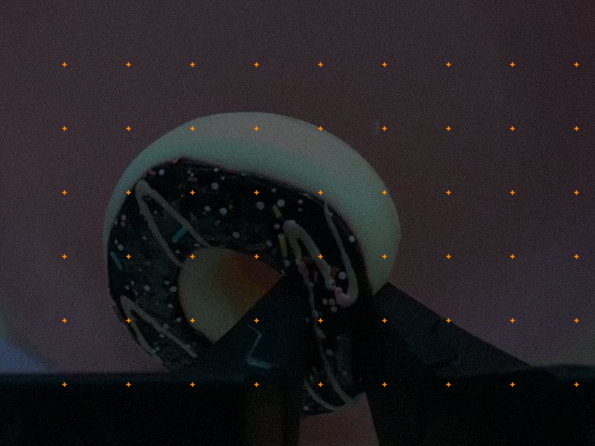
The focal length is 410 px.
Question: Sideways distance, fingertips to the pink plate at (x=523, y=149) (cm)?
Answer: 6.3 cm right.

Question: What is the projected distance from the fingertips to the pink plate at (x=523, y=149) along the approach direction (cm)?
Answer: 3.6 cm.

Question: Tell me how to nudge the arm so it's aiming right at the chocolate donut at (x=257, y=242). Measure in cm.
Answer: 2.0 cm left, 2.1 cm up.

